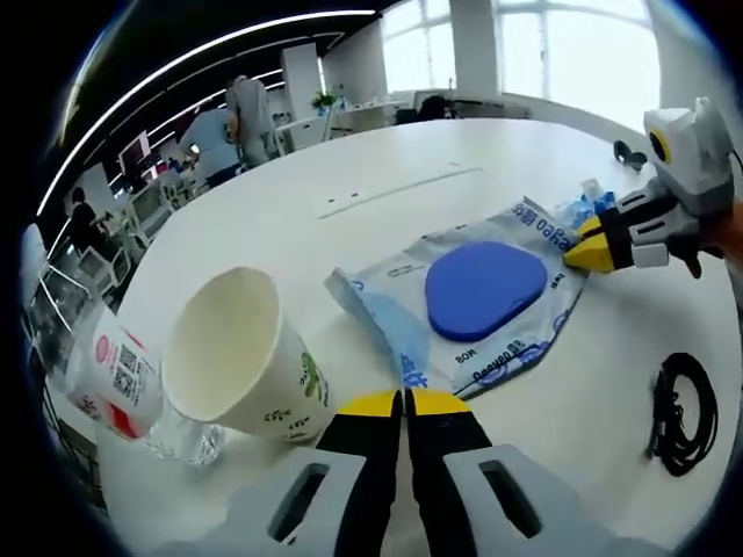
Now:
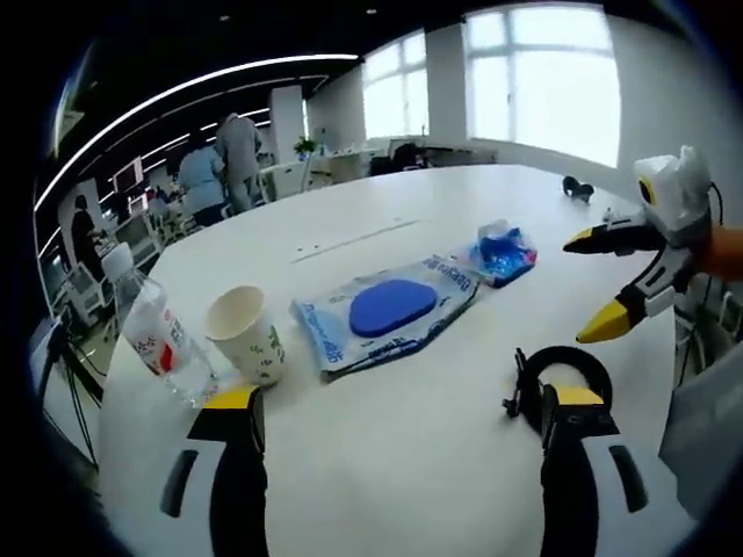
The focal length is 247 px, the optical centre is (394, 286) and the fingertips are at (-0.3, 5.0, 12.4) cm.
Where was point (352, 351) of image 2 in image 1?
[443, 370]
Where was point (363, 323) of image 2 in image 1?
[453, 319]
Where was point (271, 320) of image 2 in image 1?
[297, 334]
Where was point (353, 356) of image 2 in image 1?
[448, 380]
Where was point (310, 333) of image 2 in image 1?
[371, 331]
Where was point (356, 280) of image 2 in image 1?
[425, 239]
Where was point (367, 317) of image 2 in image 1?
[457, 307]
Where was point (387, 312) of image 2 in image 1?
[487, 298]
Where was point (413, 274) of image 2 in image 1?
[506, 233]
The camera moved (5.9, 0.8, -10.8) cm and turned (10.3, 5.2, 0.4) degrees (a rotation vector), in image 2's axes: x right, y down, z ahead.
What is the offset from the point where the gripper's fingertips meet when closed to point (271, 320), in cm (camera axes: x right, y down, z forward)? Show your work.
Match in image 1: (297, 334)
Lens distortion: small
With the camera's turn undone = (297, 334) rotated by (-10.3, -5.2, -0.4) degrees = (264, 386)
Disparity in y = 386 - 320 = 66 px
Pixels from centre = 386 - 286 = 100 px
Depth = (focal length · move down - pixels from centre · move ahead) / disparity = (247 · 0.8 - 100 · (-10.8)) / 66 = (197.6 - (-1080)) / 66 = 1277.6 / 66 = 19.4 cm
Right of the camera ≈ -10.8 cm
Down from the camera ≈ 3.0 cm
From the fingertips = (right, down, depth) - fingertips = (-10.8, 3.0, 19.4) - (-0.3, 5.0, 12.4) = (-10.5, -2.0, 7.0) cm
Between the fingers? no
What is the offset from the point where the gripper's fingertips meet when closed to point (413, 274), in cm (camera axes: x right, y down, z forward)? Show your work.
Match in image 1: (506, 233)
Lens distortion: too large to triangulate
Depth ≈ 33.3 cm
Right of the camera = (x - centre x) · depth / focal length = (413 - 394) · 33.3 / 247 = 2.6 cm
Down from the camera = (y - centre y) · depth / focal length = (274 - 286) · 33.3 / 247 = -1.6 cm
From the fingertips = (right, down, depth) - fingertips = (2.6, -1.6, 33.3) - (-0.3, 5.0, 12.4) = (2.9, -6.6, 20.9) cm
Between the fingers? no
